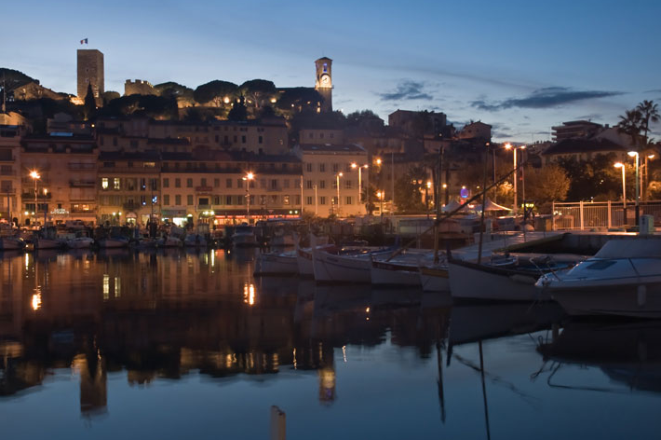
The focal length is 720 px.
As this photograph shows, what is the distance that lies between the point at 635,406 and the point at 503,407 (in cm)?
206

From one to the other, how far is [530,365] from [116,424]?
26.0 feet

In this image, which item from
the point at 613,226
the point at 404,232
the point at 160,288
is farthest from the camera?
the point at 404,232

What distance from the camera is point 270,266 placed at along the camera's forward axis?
36028 mm

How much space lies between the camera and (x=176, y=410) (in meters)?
11.2

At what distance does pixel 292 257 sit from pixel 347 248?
3.57 metres

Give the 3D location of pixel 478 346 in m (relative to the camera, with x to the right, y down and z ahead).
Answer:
(3.32, 2.84, 16.18)

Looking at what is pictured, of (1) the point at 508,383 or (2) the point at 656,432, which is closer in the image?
(2) the point at 656,432

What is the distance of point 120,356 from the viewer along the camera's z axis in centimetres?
1520

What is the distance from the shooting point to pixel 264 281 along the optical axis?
107 ft

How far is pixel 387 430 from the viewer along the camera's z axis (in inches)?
409

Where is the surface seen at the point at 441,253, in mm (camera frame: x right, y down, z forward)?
(4718, 1403, 30545)

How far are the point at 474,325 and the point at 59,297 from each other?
615 inches

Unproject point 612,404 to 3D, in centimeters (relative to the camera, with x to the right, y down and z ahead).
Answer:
(450, 294, 1152)

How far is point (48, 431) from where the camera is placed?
10.3 metres

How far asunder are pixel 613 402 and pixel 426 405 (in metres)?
3.01

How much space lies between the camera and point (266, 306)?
23.5 metres

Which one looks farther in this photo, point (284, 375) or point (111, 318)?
point (111, 318)

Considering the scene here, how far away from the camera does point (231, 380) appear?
42.6ft

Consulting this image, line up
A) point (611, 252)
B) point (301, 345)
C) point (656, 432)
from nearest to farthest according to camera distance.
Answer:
1. point (656, 432)
2. point (301, 345)
3. point (611, 252)

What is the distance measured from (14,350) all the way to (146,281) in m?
17.3

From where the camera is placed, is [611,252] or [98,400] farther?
[611,252]

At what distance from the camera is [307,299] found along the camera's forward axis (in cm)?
2531
